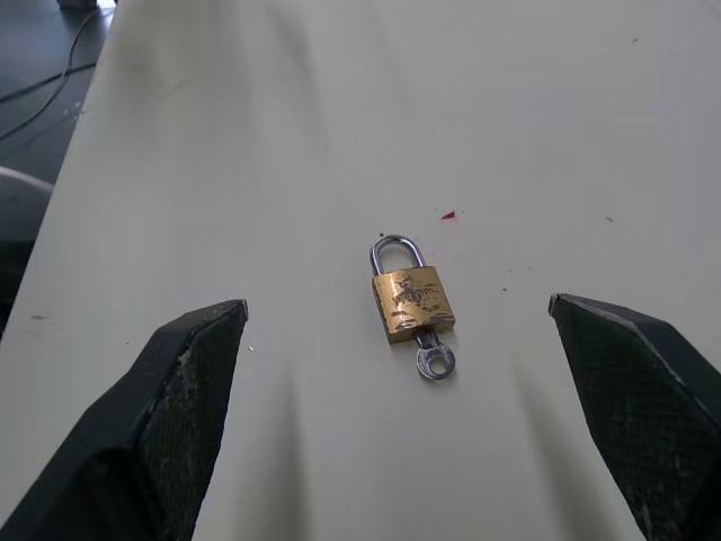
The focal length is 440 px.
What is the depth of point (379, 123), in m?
0.221
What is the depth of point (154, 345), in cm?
7.2
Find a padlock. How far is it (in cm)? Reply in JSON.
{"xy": [414, 307], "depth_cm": 15.2}
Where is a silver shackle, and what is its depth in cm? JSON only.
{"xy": [391, 239], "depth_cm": 17.7}
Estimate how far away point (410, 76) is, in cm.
24.6
